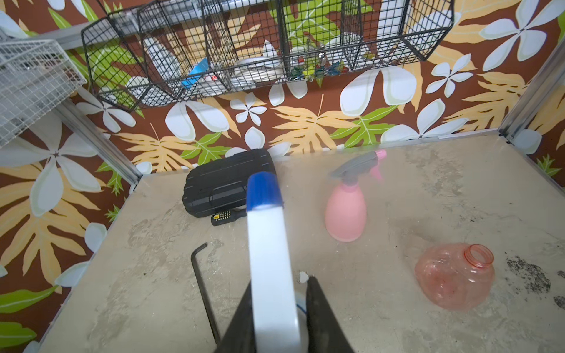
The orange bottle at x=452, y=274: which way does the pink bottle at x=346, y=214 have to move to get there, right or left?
Right

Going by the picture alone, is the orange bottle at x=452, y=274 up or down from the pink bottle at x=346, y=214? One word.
Down

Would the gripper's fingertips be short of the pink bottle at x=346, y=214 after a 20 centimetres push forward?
Yes

